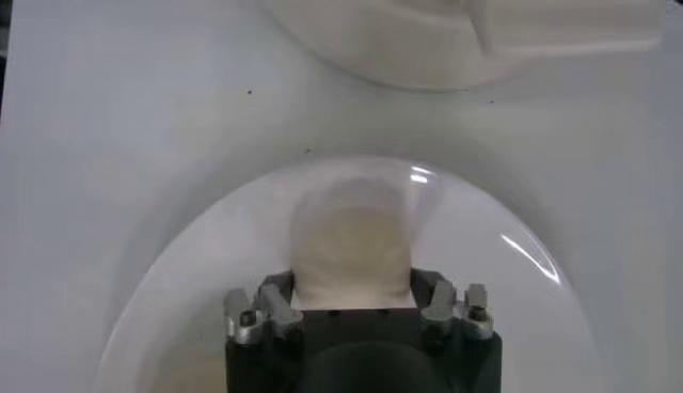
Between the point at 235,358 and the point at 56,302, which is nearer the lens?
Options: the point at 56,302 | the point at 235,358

the point at 235,358

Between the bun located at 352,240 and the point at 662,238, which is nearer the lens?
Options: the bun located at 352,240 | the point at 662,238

the bun located at 352,240

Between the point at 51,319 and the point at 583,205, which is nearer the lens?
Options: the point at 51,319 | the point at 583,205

the point at 51,319

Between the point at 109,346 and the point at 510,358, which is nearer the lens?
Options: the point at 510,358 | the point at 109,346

the point at 109,346

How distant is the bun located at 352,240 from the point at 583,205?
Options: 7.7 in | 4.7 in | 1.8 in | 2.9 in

7.7 in

